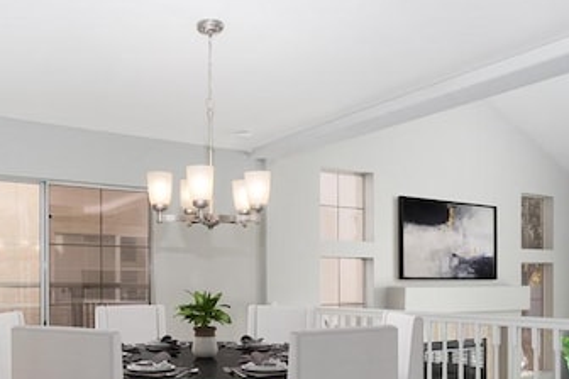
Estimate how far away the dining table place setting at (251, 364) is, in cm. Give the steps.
Endpoints: (224, 367), (287, 366)
Real span ≈ 27.7 cm
Span in pixels = sqrt((287 - 224)^2 + (367 - 366)^2) = 63 px
Focal length ≈ 610 px
Distance from the camera = focal length * real span / span in pixels = 610 * 27.7 / 63 = 268.2 cm
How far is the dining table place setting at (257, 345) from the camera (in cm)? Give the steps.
Endpoints: (233, 344), (288, 344)
Real span ≈ 30.7 cm
Span in pixels = 288 - 233 = 55 px
Distance from the camera = focal length * real span / span in pixels = 610 * 30.7 / 55 = 340.5 cm
